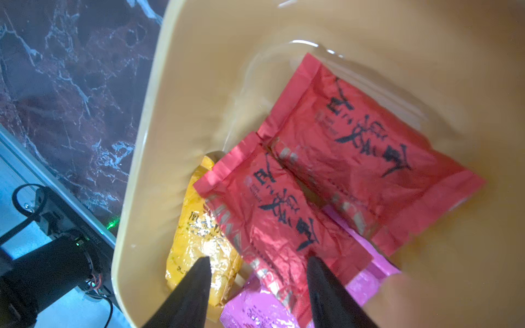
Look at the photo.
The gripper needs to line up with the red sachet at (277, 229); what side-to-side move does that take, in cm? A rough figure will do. right 1
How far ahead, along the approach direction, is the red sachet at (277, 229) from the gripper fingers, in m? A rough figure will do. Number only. 0.01
